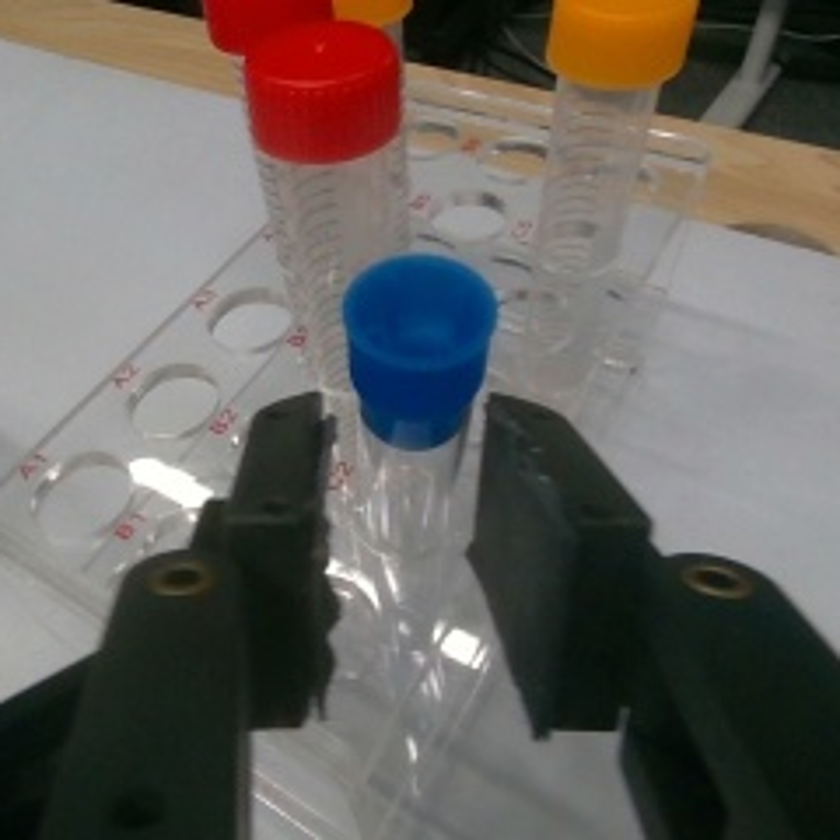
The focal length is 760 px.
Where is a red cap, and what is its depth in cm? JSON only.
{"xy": [320, 64], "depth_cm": 9.7}
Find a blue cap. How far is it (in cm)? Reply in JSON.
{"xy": [418, 299], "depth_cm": 6.9}
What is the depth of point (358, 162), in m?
0.102
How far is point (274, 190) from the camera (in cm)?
11.0
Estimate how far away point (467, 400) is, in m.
0.072
